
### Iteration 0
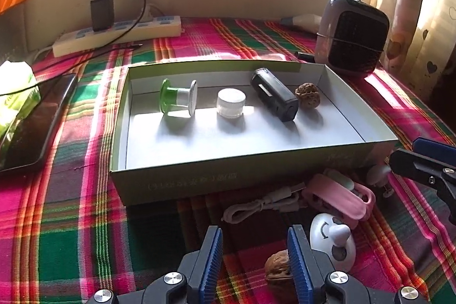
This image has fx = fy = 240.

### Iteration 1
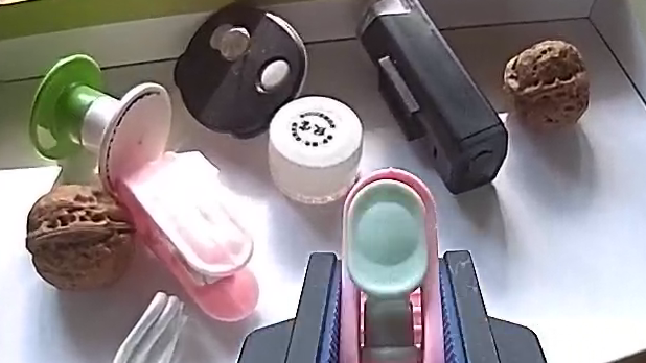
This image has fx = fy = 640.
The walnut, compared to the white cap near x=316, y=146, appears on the left side in the image.
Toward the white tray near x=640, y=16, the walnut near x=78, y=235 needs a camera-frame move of 6.7 inches to the right, 2.6 inches up and 3.1 inches forward.
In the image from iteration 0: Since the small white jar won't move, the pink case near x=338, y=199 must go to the left in the image to meet it.
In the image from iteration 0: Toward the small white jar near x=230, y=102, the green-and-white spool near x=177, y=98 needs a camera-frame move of 1.8 inches to the right, 0.1 inches down and 0.5 inches forward.
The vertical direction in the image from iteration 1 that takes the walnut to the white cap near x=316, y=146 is up.
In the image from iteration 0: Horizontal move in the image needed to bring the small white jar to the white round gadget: right.
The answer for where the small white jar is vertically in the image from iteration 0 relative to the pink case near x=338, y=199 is up.
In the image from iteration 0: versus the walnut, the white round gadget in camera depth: closer
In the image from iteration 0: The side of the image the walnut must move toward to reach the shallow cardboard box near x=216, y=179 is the left.
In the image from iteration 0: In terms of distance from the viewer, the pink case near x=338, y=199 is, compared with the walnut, closer.
